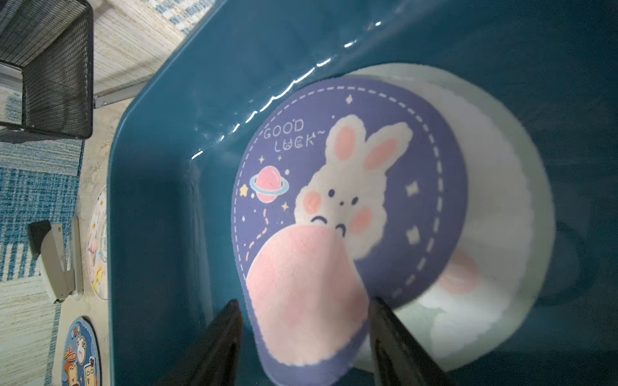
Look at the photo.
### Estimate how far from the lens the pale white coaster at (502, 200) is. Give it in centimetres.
Depth: 10.7 centimetres.

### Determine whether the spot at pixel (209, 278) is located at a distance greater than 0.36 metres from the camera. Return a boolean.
false

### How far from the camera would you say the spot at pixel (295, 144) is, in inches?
It's 6.6 inches away.

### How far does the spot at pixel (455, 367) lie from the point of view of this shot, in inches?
The depth is 4.4 inches.

